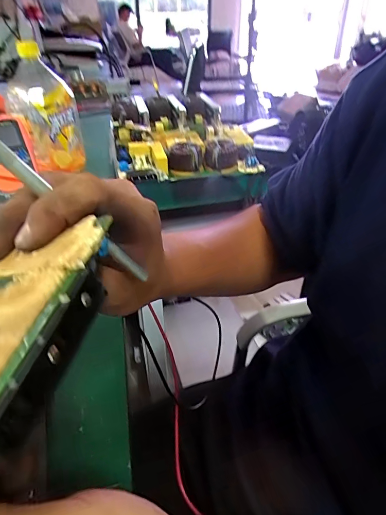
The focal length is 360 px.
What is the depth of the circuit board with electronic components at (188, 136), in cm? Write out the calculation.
Endpoints: (115, 141), (251, 137)
Real size ≈ 23.2 cm
Size in pixels = sqrt((251 - 115)^2 + (141 - 137)^2) = 136 px
Depth = focal length * real size / size in pixels = 360 * 23.2 / 136 = 61.4 cm
